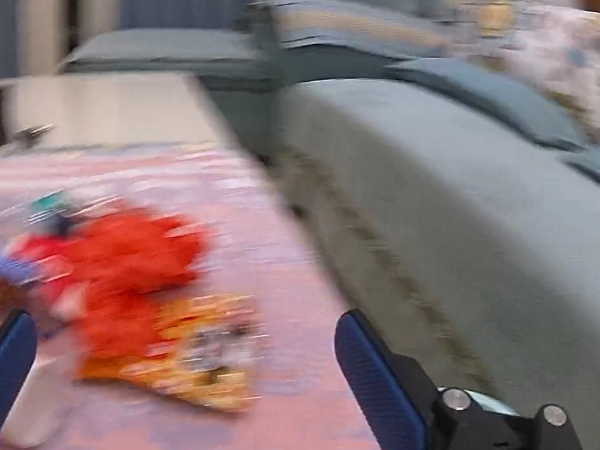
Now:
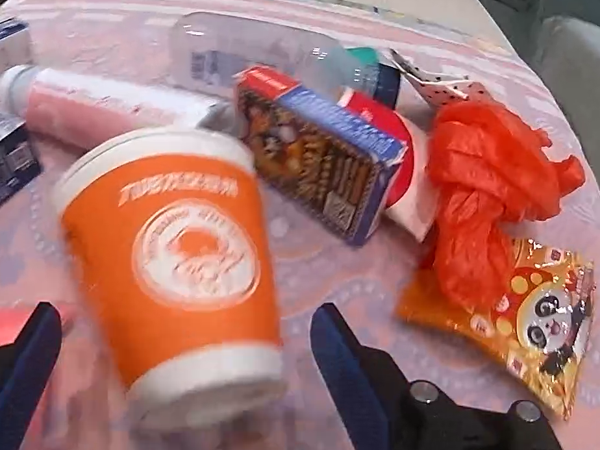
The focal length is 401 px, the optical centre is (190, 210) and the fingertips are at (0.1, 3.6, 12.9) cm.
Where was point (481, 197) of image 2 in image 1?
[100, 284]
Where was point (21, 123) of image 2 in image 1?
out of view
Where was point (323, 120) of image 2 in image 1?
out of view
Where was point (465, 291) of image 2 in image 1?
[106, 348]
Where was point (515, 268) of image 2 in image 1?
[162, 322]
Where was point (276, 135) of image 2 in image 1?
out of view
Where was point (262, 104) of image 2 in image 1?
out of view
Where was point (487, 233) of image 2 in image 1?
[117, 305]
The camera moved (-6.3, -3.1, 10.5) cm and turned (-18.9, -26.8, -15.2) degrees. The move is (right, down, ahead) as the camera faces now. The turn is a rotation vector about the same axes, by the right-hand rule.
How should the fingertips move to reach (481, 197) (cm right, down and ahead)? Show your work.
Match in image 1: (100, 284)
Lens distortion: too large to triangulate
Depth ~ 13.6 cm
Right of the camera ~ 12.3 cm
Down from the camera ~ -0.5 cm
From the fingertips = (right, down, depth) - fingertips = (12.3, -0.5, 13.6) - (0.1, 3.6, 12.9) = (12.2, -4.1, 0.7) cm
If I closed now, would that point be between the fingertips? no
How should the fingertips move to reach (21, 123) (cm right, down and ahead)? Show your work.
Match in image 1: out of view, so can't triangulate
Depth ~ 21.1 cm
Right of the camera ~ -9.7 cm
Down from the camera ~ -5.0 cm
From the fingertips = (right, down, depth) - fingertips = (-9.7, -5.0, 21.1) - (0.1, 3.6, 12.9) = (-9.8, -8.6, 8.2) cm
If I closed now, would that point be between the fingertips? no
